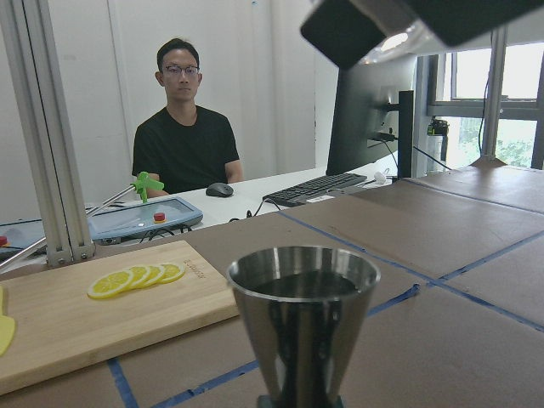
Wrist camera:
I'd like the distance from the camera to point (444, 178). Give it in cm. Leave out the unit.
108.1
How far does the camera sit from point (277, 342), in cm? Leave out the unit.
11.7
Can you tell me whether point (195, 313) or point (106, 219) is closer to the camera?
point (195, 313)
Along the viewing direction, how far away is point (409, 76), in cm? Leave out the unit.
120.9
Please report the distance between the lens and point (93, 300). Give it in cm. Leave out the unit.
48.3
